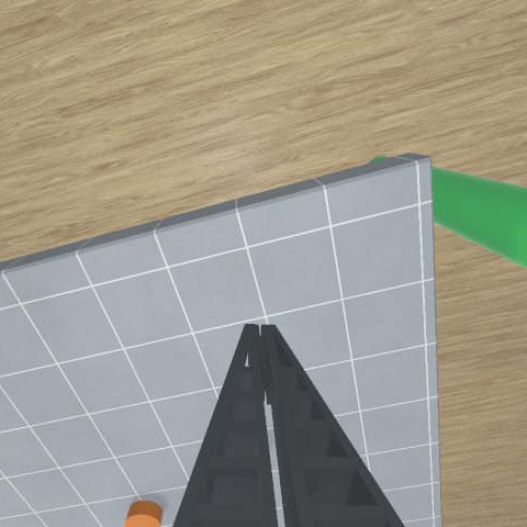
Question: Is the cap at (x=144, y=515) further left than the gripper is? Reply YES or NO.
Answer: YES

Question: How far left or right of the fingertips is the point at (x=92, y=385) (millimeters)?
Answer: From here, 113 mm left.

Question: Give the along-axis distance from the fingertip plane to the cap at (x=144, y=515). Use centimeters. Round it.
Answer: Roughly 7 cm.

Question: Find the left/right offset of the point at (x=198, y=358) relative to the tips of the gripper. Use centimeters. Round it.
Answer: Approximately 3 cm left.

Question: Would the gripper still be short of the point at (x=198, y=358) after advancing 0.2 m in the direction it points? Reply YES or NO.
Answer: NO

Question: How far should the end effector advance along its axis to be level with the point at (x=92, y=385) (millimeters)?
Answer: I'd say 87 mm.

